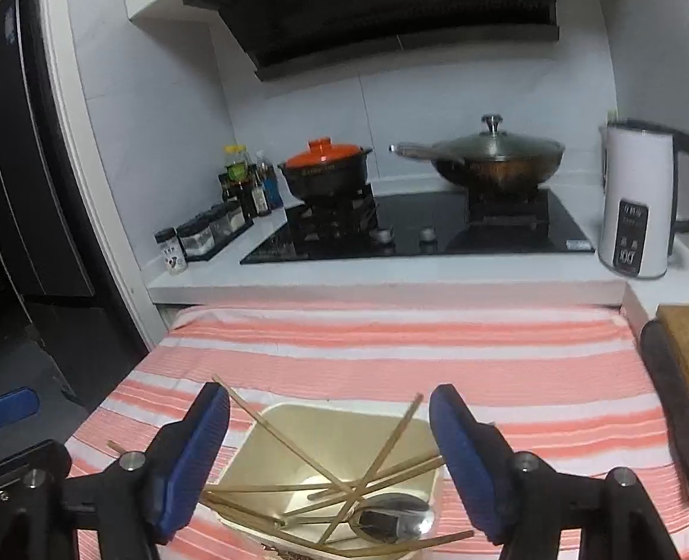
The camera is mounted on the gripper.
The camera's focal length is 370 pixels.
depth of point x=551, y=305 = 53 centimeters
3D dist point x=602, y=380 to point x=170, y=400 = 63 centimeters
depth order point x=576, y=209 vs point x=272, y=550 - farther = point x=576, y=209
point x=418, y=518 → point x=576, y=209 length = 82 centimeters
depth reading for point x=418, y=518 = 20 centimeters
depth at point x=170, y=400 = 51 centimeters
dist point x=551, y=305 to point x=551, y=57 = 75 centimeters
